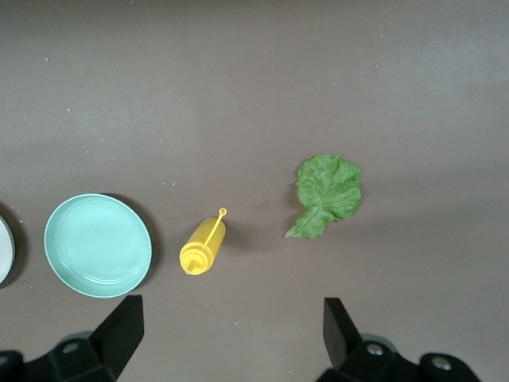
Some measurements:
To help a person at the camera spot the floppy lettuce, should I tell them it's right or left of the yellow bottle at (199, 252)?
=> Right.
If the floppy lettuce shifted slightly left in the frame, would the horizontal distance between the floppy lettuce and the yellow bottle at (199, 252) shrink?
=> Yes.
If the image is covered over from the bottom upward, is the yellow bottle at (199, 252) hidden before the floppy lettuce?
=> Yes.
